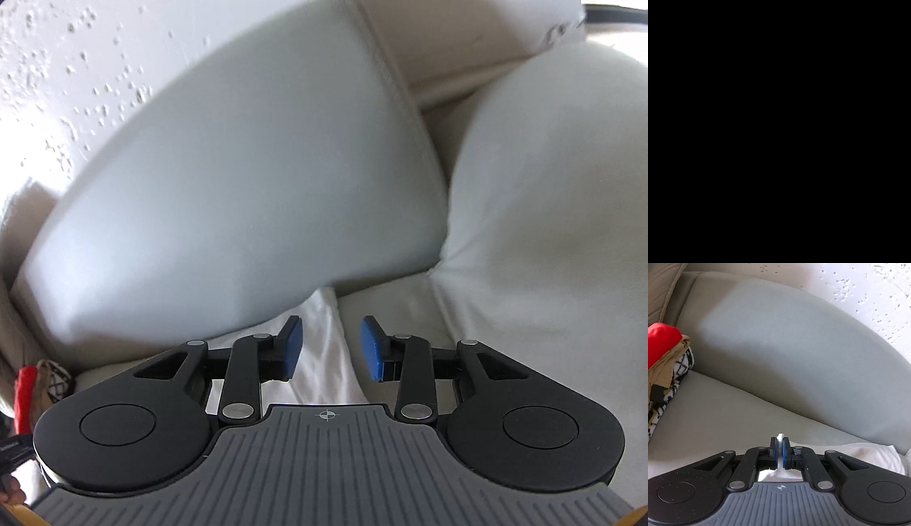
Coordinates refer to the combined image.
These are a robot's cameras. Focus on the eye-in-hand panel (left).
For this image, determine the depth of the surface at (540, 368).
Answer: Around 0.11 m.
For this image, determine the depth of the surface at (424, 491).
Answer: Around 0.04 m.
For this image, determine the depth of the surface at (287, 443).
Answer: Around 0.05 m.
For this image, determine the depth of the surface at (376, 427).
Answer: Around 0.05 m.
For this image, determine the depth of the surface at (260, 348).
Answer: Around 0.09 m.
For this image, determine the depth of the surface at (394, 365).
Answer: Around 0.09 m.
